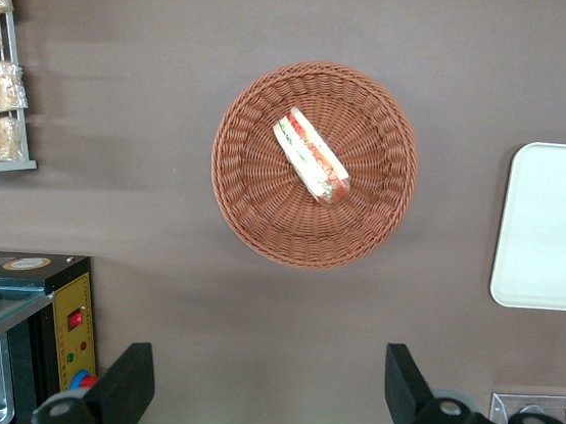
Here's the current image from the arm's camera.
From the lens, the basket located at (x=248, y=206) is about 618 mm away.
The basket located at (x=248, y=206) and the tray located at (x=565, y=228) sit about 502 mm from each other.
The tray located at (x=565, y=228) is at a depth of 603 mm.
